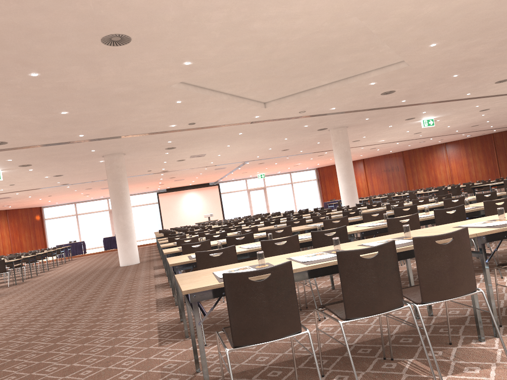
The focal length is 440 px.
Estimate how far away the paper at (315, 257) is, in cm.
348.8
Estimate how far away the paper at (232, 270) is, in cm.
334.0
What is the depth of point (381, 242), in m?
3.645
